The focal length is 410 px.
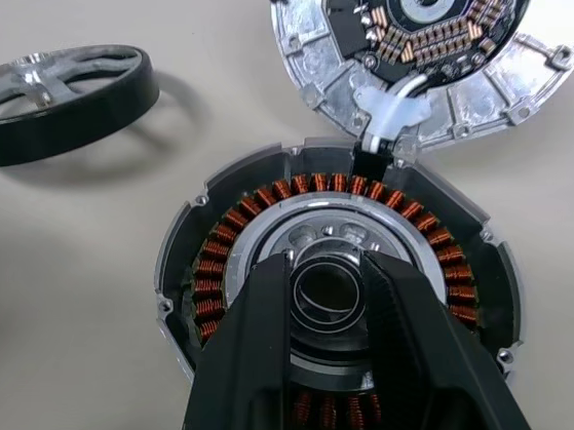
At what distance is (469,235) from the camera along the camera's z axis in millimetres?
116

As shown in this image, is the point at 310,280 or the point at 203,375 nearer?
the point at 203,375

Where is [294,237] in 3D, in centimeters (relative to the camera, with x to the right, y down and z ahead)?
(0.2, 0.6, 11.5)

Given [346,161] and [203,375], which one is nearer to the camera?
[203,375]

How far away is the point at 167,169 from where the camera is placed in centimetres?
16.2

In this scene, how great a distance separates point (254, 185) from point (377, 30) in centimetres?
6.0

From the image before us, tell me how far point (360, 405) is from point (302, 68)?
3.83 inches

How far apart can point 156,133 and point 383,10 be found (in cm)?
10.2

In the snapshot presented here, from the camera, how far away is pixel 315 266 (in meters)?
0.109

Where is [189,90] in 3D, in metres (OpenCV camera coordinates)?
(-0.045, -0.058, 0.188)

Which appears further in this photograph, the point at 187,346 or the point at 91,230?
the point at 91,230

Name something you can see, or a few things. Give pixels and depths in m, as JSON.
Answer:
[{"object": "motor housing", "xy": [335, 315], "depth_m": 0.100}, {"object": "lid", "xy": [436, 46], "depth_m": 0.122}]

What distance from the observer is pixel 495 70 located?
11.8 centimetres

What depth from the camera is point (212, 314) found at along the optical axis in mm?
102

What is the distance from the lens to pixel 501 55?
118mm

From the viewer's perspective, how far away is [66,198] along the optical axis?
0.153 meters

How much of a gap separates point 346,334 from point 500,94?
8.3 centimetres

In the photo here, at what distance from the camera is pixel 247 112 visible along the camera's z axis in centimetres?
18.0
